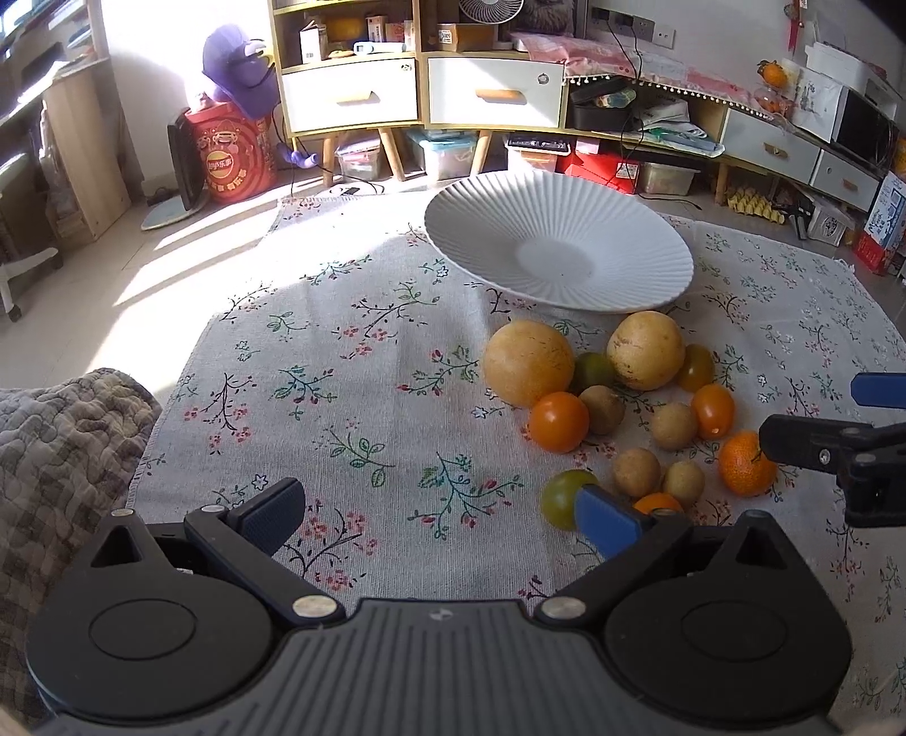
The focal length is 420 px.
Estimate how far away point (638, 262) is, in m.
0.288
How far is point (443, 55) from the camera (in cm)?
79.8
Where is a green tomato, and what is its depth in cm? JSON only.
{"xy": [561, 499], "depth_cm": 17.3}
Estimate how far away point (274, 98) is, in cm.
93.3
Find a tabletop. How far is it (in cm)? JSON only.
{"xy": [351, 397], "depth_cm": 22.7}
